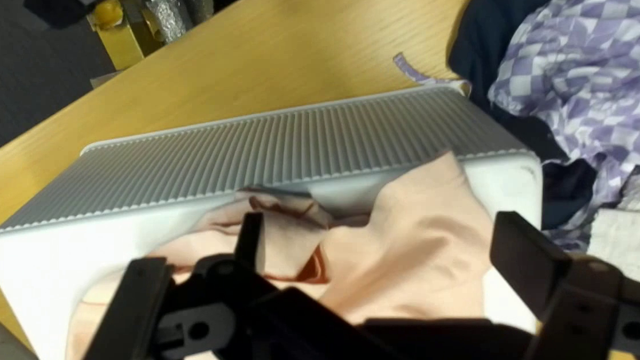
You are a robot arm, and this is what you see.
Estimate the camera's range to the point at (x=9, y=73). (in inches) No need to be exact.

43 inches.

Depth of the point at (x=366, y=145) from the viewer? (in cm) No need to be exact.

28 centimetres.

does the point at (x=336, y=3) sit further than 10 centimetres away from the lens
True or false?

True.

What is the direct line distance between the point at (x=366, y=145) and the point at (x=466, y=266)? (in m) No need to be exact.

0.10 metres.

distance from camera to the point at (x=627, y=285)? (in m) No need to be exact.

0.12 metres.

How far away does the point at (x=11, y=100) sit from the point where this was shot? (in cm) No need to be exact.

113 centimetres.

